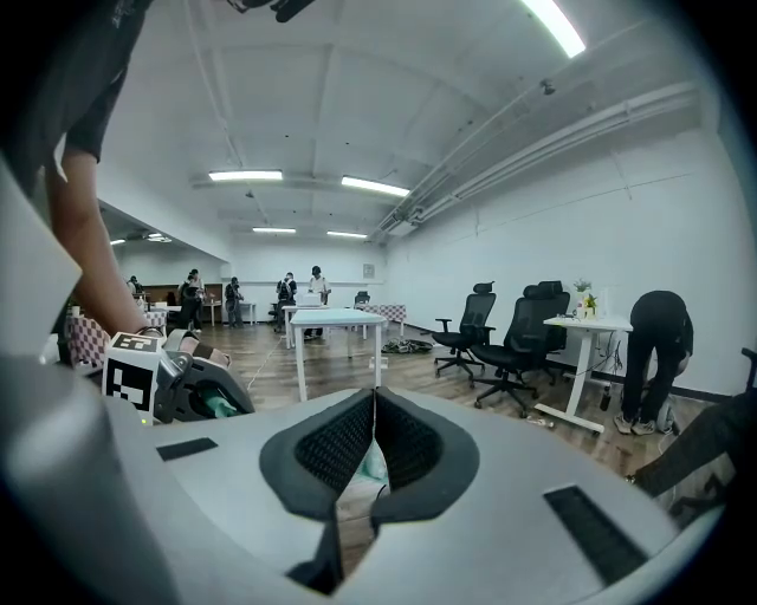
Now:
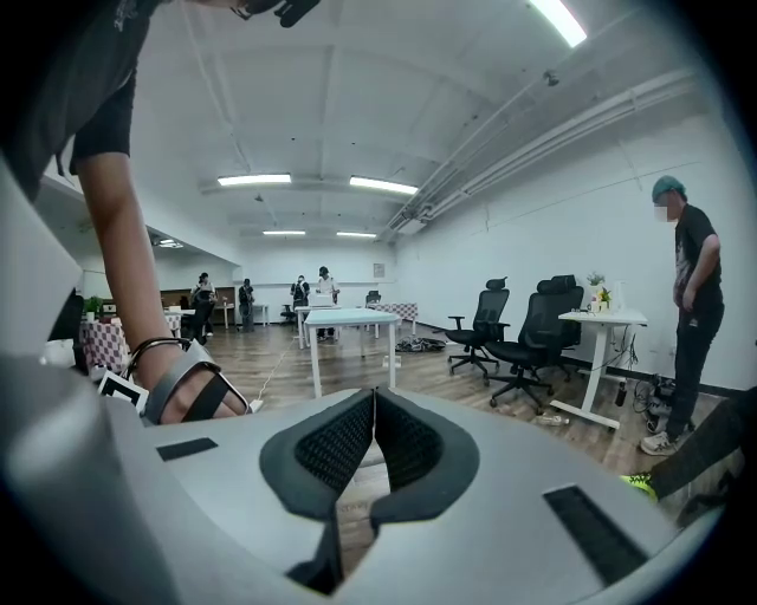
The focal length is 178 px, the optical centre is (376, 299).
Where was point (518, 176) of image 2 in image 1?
[509, 182]
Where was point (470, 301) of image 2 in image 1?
[457, 304]
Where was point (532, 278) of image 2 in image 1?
[519, 283]
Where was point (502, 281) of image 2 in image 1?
[489, 285]
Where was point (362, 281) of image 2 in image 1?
[352, 282]
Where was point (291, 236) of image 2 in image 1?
[281, 234]
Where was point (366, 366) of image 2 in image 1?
[352, 367]
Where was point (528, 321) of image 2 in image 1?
[513, 326]
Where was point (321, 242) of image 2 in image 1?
[311, 241]
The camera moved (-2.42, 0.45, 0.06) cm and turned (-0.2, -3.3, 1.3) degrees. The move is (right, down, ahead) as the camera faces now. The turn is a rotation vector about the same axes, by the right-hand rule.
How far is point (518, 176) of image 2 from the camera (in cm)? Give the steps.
Same point in image 1: (509, 182)
Lens distortion: too large to triangulate
Depth by eye ~ 207.8 cm
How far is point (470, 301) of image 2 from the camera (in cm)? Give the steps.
Same point in image 1: (457, 304)
Lens distortion: small
With the camera's turn undone = (457, 304) rotated by (0.2, 3.3, -1.3) degrees = (470, 302)
Disparity in y = 302 - 301 = 1 px, too small to triangulate
Depth by eye ~ 337.5 cm
